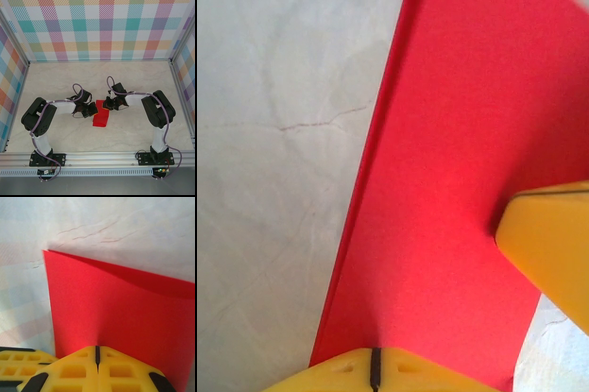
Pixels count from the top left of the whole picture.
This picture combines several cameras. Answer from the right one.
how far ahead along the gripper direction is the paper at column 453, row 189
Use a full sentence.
The remaining forward travel before the fingers are even with the paper at column 453, row 189 is 16 mm.
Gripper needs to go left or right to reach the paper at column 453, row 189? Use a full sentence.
The side of the gripper that the paper at column 453, row 189 is on is the right.
